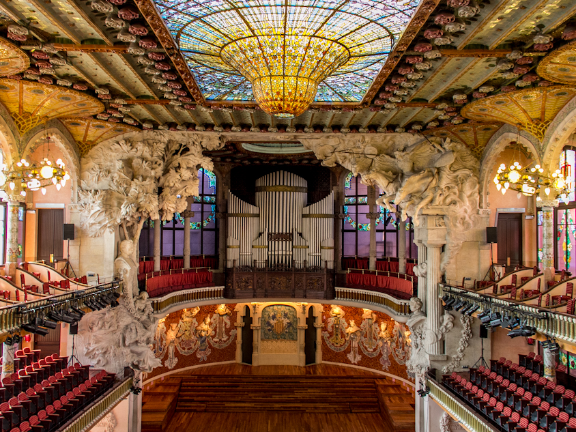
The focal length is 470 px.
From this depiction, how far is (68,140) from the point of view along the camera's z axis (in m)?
16.3

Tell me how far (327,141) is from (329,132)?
0.45 meters

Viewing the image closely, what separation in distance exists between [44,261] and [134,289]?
3.29m

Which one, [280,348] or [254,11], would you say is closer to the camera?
[254,11]

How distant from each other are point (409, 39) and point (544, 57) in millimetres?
2832

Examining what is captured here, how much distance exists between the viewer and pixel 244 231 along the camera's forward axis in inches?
876

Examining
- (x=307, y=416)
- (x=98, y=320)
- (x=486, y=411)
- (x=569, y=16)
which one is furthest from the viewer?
(x=307, y=416)

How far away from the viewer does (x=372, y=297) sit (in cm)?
2058

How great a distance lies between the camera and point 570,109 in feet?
39.7

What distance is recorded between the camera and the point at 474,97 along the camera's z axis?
41.1 feet

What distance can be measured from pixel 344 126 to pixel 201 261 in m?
10.1

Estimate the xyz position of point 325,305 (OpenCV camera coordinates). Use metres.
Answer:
(1.87, 4.50, 23.88)

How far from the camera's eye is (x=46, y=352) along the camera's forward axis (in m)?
19.7

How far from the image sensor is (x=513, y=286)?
47.3ft

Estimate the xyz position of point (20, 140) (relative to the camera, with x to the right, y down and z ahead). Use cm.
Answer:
(-760, -213, 1334)

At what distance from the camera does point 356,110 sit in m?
14.4

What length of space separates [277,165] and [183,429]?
42.5 feet

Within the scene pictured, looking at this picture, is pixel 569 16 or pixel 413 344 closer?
pixel 569 16

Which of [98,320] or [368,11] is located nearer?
[368,11]

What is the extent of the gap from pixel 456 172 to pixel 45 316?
13298 mm

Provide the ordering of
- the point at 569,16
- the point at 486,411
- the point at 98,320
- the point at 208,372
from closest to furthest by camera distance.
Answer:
1. the point at 569,16
2. the point at 486,411
3. the point at 98,320
4. the point at 208,372

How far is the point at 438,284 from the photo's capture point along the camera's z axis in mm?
16602

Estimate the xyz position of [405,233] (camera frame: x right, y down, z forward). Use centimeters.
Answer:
(540, 81, 2182)
